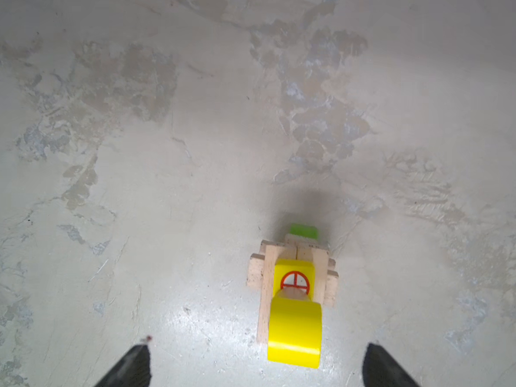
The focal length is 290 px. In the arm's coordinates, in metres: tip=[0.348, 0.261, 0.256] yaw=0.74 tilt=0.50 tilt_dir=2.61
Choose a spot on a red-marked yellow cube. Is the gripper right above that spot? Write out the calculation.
Red-marked yellow cube: at (293, 279)
Spot straight below the gripper: (280, 276)
Gap right in the image: about 0.009 m
Gap up in the image: about -0.002 m
Image right, in the arm's axes = (cos(yaw), sin(yaw)) = (cos(0.74), sin(0.74)) = (0.738, 0.674)
Image up, in the arm's axes = (-sin(yaw), cos(yaw)) = (-0.674, 0.738)
Move = gap right * image right + gap up * image up = 0.009 * (0.738, 0.674) + (-0.002) * (-0.674, 0.738) = (0.008, 0.005) m
Goal = tip + move = (0.348, 0.261) + (0.008, 0.005) = (0.356, 0.266) m
Length of the move = sqrt(0.008^2 + 0.005^2) = 0.009 m
Lined up (within 0.02 m)? 0.009 < 0.02, so yes
